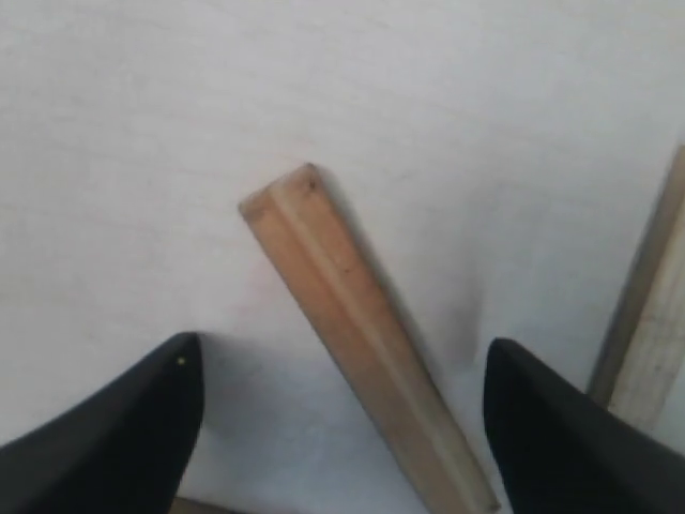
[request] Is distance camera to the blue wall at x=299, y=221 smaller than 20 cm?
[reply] I'd need a view that shows the blue wall, and this one doesn't.
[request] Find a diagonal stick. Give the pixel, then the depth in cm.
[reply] x=359, y=333, 12 cm
